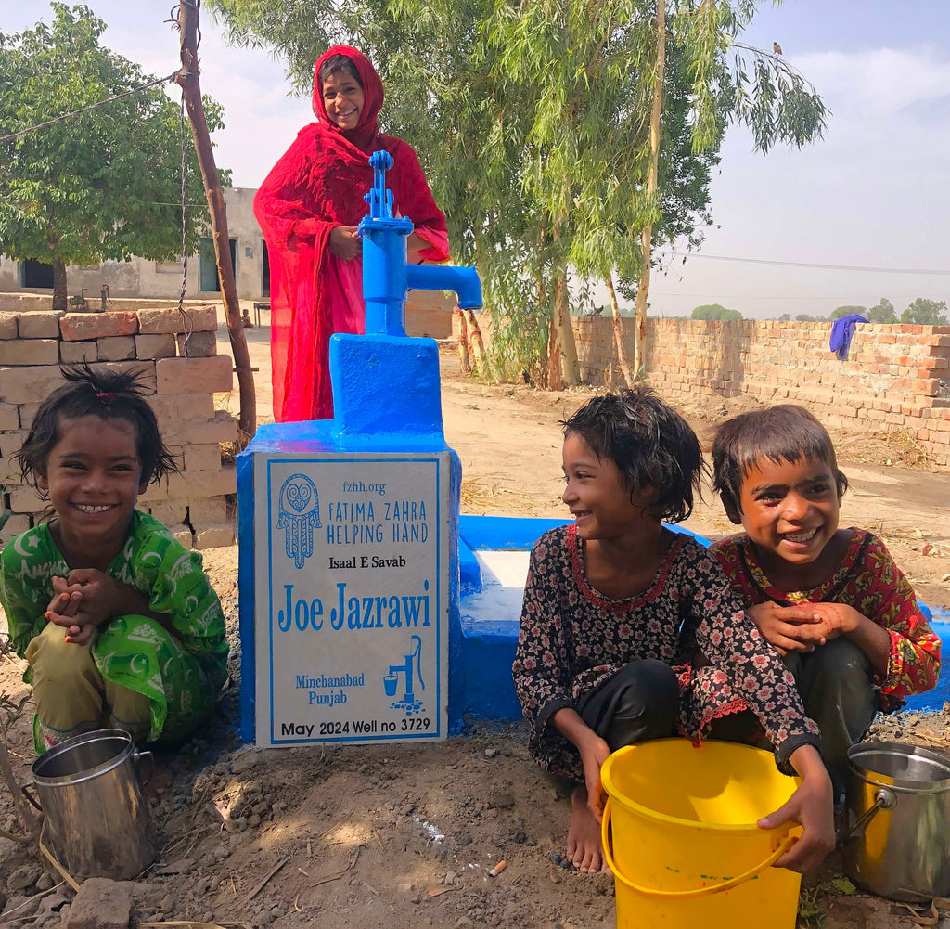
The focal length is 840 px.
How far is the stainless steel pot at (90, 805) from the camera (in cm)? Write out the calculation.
Opposite edges: (90, 732), (90, 878)
Actual size ≈ 30.9 cm
Apparent size = 878 − 732 = 146 px
Distance = focal length × actual size / apparent size = 840 × 30.9 / 146 = 177.8 cm
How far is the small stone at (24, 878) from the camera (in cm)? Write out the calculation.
Opposite edges: (6, 881), (42, 872)
Actual size ≈ 8.0 cm
Apparent size = √((42 − 6)² + (881 − 872)²) = 37 px
Distance = focal length × actual size / apparent size = 840 × 8.0 / 37 = 181.6 cm
